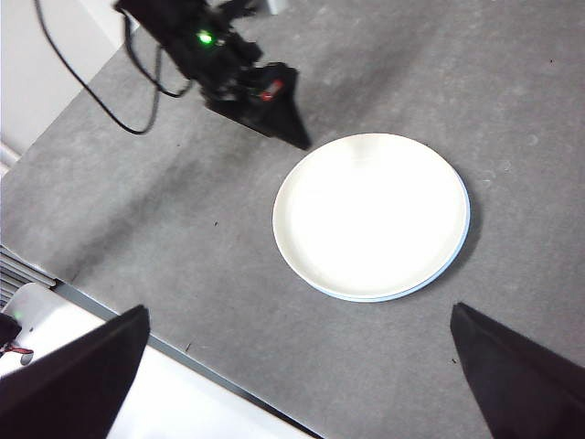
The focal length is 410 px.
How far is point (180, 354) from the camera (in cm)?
45.7
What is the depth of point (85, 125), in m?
0.75
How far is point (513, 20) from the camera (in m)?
0.55
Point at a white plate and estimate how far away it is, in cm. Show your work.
Location: (371, 214)
Edges: (272, 218), (470, 218)
Size in pixels = 470 - 272 = 198 px
True size ≈ 21.3 cm
Distance = focal length × true size / size in pixels = 410 × 21.3 / 198 = 44.1 cm
